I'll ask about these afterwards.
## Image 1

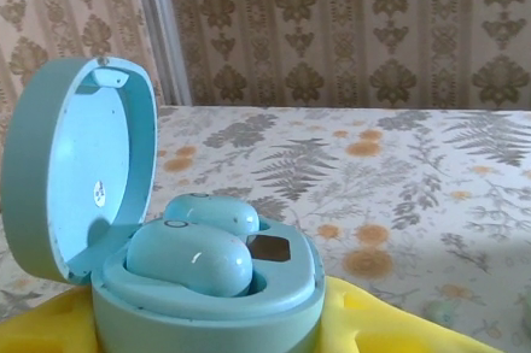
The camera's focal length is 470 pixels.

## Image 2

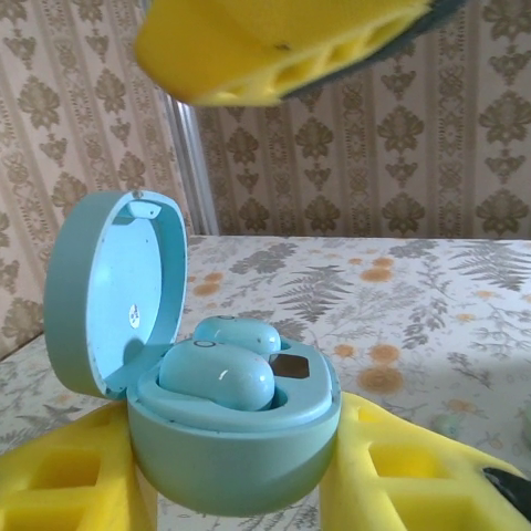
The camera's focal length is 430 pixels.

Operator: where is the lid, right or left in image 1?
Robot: left
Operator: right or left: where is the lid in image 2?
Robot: left
